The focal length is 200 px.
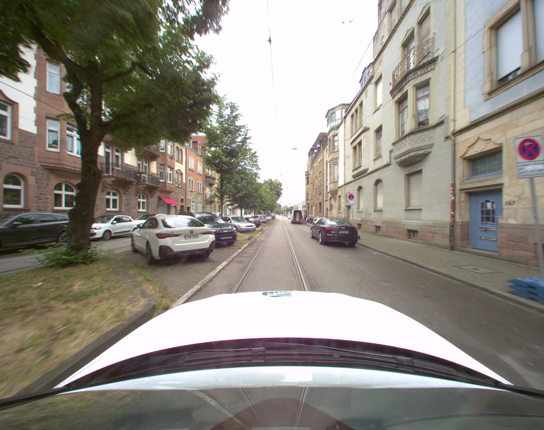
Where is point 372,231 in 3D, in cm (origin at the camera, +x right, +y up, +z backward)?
(726, -128, -1527)

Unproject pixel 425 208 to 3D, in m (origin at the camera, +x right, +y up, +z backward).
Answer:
(7.16, 0.24, -9.77)

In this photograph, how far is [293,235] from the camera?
49.2ft

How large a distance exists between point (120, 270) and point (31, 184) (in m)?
13.8

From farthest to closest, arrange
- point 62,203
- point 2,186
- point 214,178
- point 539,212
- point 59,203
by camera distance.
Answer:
point 214,178
point 59,203
point 62,203
point 2,186
point 539,212

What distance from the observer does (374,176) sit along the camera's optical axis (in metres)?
15.0

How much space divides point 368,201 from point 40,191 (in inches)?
880

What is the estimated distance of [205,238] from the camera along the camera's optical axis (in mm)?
6309

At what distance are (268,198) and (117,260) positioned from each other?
26882mm

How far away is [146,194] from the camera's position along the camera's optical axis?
2283 centimetres

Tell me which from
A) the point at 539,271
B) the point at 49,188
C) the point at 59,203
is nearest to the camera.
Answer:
the point at 539,271

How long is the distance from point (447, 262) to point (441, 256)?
0.81 metres

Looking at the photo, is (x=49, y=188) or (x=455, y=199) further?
(x=49, y=188)

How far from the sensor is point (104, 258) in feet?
19.5

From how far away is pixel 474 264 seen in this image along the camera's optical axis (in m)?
6.05

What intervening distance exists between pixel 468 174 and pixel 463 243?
2.62 meters

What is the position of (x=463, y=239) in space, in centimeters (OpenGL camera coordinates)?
(720, -95, -779)

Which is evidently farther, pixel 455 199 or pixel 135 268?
pixel 455 199

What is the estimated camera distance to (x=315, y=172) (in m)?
39.3

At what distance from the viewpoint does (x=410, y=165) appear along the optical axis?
1089 centimetres

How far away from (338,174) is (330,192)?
2885 millimetres

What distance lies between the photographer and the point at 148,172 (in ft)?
76.4

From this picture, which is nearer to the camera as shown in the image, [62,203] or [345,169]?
[62,203]
